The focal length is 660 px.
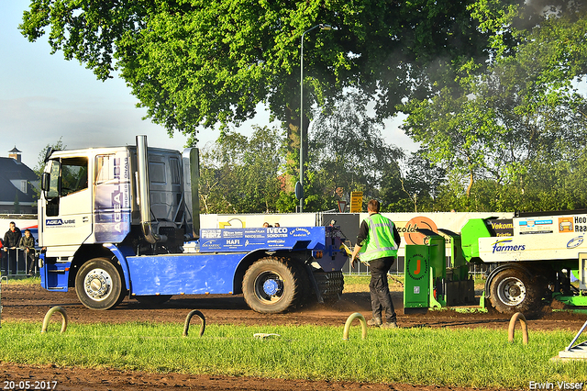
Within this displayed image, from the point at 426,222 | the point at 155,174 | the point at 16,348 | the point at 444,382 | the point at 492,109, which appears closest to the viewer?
the point at 444,382

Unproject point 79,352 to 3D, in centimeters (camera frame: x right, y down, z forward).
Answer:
(-246, 181, 765)

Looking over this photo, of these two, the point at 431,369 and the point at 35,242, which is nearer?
the point at 431,369

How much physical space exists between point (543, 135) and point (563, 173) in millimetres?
3929

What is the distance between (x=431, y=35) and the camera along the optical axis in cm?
2975

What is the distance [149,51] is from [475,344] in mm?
24907

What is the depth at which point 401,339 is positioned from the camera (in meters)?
8.43

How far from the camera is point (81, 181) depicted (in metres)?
12.9

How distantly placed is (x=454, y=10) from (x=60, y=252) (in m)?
23.2

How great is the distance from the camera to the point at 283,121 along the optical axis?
33625mm

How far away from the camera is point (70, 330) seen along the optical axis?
376 inches

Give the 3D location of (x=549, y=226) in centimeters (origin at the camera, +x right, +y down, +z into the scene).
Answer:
(447, 54, 1160)

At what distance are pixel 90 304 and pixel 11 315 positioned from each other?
1437 mm

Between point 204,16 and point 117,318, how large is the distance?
19.5 meters

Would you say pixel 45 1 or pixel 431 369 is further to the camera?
pixel 45 1

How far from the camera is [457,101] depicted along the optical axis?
98.7 feet

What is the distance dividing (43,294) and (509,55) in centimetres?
2176

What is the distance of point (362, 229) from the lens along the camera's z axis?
10.1 m

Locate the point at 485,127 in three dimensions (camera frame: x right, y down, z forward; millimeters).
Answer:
(8488, -3018, 29359)

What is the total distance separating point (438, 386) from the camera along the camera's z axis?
20.4ft

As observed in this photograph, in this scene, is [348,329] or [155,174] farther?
[155,174]

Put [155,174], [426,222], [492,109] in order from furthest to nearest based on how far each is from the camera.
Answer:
1. [492,109]
2. [426,222]
3. [155,174]

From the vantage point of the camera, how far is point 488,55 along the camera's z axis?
30031 millimetres
